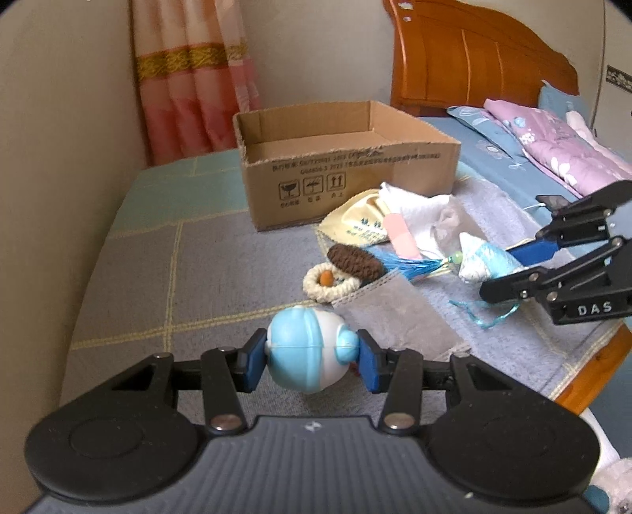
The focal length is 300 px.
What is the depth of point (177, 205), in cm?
34.5
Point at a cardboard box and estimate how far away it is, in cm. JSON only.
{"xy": [308, 157], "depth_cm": 25.6}
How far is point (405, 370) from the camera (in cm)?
8.6
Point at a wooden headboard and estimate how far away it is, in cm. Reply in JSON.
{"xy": [457, 54], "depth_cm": 91.6}
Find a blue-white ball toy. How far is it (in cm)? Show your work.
Position in the image: (310, 345)
Opposite edges: (266, 341), (355, 360)
Apparent size = √((355 - 266)² + (360 - 341)²) = 91 px
Actual size ≈ 4.2 cm
Depth = focal length × actual size / apparent size = 300 × 4.2 / 91 = 13.8 cm
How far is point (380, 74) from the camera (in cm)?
107.1
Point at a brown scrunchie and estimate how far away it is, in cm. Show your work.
Position in the image: (350, 259)
Opposite edges: (329, 249), (383, 274)
Apparent size = √((383 - 329)² + (274 - 249)²) = 60 px
Actual size ≈ 4.7 cm
Depth = focal length × actual size / apparent size = 300 × 4.7 / 60 = 23.5 cm
